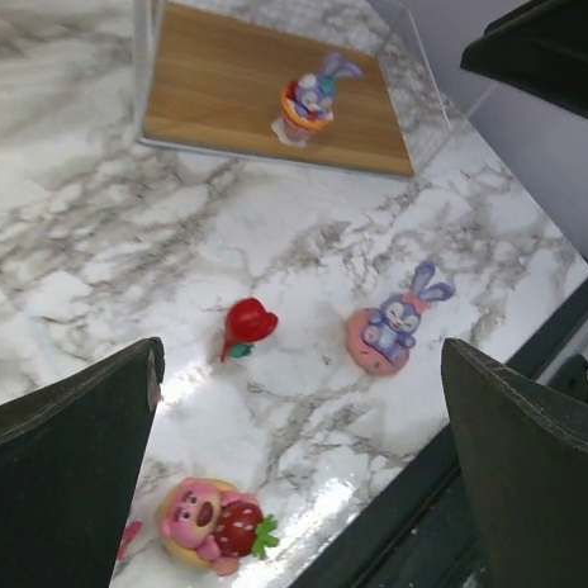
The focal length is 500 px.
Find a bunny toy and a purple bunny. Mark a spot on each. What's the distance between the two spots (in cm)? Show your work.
Bunny toy: pixel (382, 340), depth ≈ 42.3 cm
Purple bunny: pixel (313, 100), depth ≈ 44.7 cm
Difference across the image ≈ 22.1 cm
Depth difference = 44.7 − 42.3 = 2.4 cm
Distance = √(difference across the image² + depth difference²) = √(22.1² + 2.4²) = 22.2 cm
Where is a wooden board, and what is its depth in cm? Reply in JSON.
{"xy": [223, 69], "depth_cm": 50.8}
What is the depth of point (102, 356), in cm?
34.7
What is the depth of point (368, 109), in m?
0.58
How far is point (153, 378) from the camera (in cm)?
14.5
